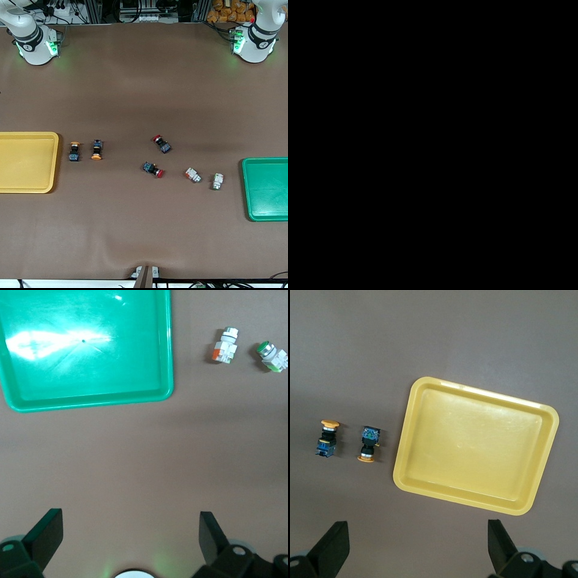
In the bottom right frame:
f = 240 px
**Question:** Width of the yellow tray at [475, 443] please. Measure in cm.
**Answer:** 33.2cm

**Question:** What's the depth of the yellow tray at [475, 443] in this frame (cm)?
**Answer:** 55.5cm

